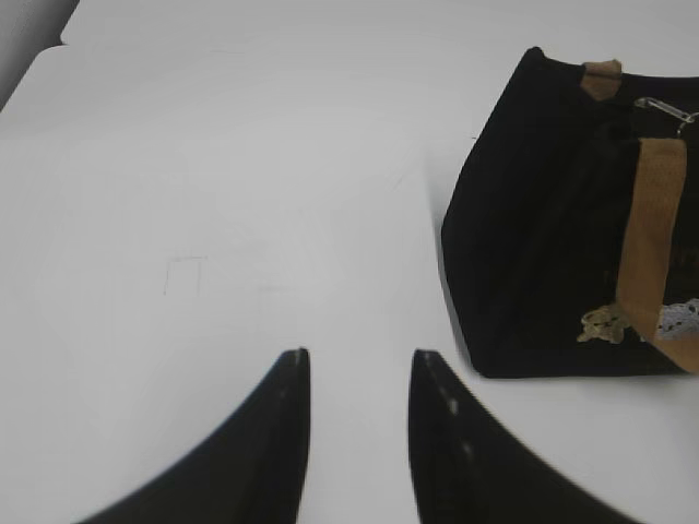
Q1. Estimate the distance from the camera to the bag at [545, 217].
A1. 24.1 centimetres

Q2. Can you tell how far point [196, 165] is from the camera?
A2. 40.1 centimetres

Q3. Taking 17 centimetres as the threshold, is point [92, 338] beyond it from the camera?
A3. yes

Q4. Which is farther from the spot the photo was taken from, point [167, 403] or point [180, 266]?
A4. point [180, 266]

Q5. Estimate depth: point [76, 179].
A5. 38.7 centimetres

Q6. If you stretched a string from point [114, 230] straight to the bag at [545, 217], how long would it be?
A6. 26.9 centimetres

